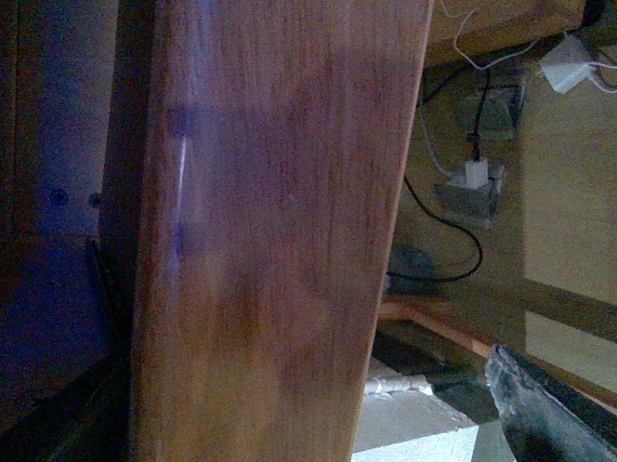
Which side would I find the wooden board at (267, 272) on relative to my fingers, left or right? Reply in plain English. Relative to the end effector, the wooden board at (267, 272) falls on the left.
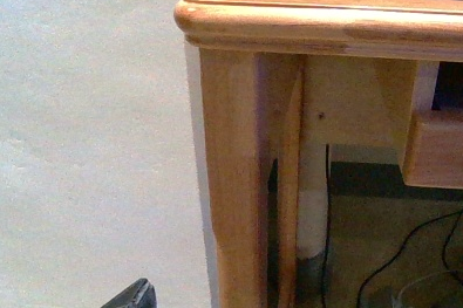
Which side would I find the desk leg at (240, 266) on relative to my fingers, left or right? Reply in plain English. Relative to the end effector, the desk leg at (240, 266) falls on the left.
